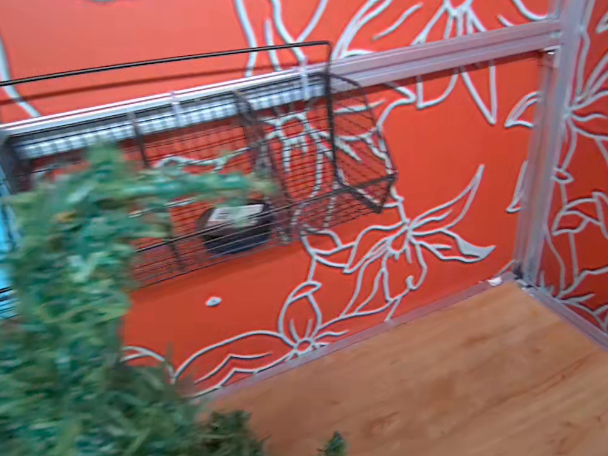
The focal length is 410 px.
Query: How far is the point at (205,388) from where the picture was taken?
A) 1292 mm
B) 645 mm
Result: B) 645 mm
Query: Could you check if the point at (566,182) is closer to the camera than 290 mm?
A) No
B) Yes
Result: A) No
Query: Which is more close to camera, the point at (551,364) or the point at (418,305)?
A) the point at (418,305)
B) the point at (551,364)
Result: B) the point at (551,364)
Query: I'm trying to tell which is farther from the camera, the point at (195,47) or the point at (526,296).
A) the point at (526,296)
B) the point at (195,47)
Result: A) the point at (526,296)
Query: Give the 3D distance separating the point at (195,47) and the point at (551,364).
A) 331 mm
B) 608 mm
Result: B) 608 mm
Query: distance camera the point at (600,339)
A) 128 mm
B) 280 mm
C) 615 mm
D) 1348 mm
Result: C) 615 mm
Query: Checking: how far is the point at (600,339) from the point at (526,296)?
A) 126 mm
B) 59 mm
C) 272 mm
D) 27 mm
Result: A) 126 mm
